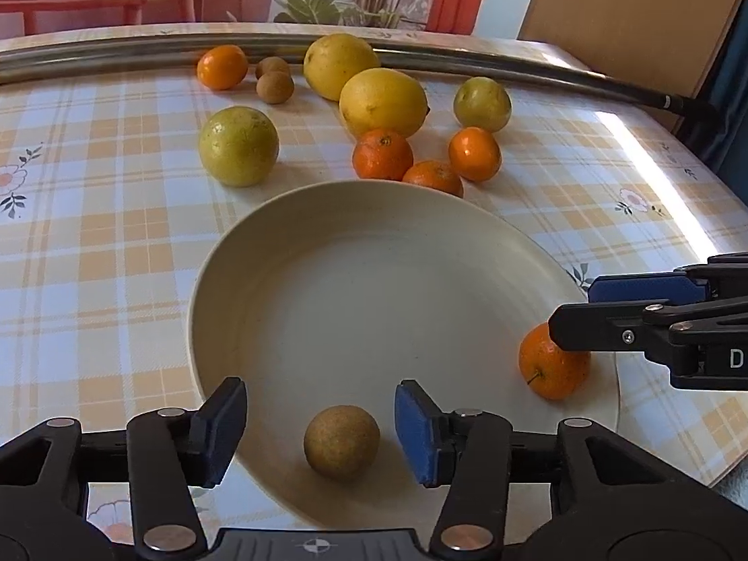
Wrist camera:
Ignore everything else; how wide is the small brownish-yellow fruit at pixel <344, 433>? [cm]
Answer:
Roughly 3 centimeters.
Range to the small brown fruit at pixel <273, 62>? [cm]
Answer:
Roughly 38 centimeters.
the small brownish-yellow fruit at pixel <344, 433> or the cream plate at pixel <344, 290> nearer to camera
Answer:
The small brownish-yellow fruit.
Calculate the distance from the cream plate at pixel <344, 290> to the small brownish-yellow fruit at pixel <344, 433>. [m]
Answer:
Roughly 0.09 meters.
